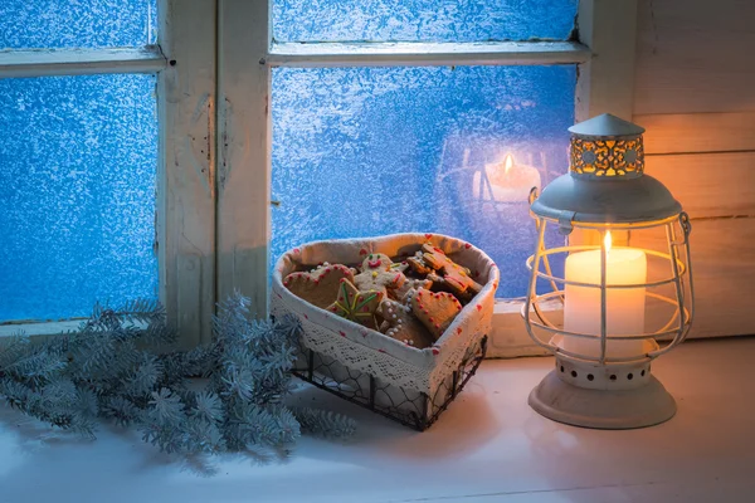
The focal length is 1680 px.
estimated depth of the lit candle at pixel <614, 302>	4.9 ft.
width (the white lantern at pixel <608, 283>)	0.5 ft.
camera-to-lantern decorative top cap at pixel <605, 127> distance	4.8 ft.
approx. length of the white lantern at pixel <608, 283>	0.9 ft.
